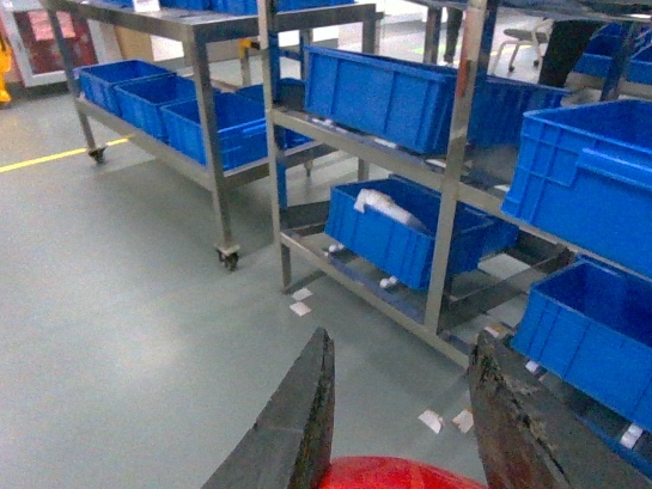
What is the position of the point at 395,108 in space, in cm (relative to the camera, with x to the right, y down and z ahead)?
(16.0, -31.5, 110.7)

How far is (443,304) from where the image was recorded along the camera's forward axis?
1.138 metres

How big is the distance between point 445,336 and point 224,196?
3.072ft

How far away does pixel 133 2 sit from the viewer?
6.167 ft

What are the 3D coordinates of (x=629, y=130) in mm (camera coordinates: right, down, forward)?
(633, -237, 988)

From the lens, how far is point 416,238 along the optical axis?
1.293 metres

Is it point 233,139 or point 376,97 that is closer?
point 376,97

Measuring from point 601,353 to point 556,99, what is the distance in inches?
30.73

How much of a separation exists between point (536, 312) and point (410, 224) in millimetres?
439

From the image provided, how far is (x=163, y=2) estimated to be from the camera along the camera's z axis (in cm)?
193.4

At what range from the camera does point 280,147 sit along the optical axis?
57.32 inches

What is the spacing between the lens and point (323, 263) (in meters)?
1.449

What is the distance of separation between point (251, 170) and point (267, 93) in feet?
1.443

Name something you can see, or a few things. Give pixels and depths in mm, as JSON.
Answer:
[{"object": "shelf", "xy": [455, 166], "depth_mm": 949}]

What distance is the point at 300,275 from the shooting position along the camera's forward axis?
181.7 cm

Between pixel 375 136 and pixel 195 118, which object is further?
pixel 195 118

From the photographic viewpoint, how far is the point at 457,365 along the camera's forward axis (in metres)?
1.433

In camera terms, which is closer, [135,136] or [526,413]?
[526,413]
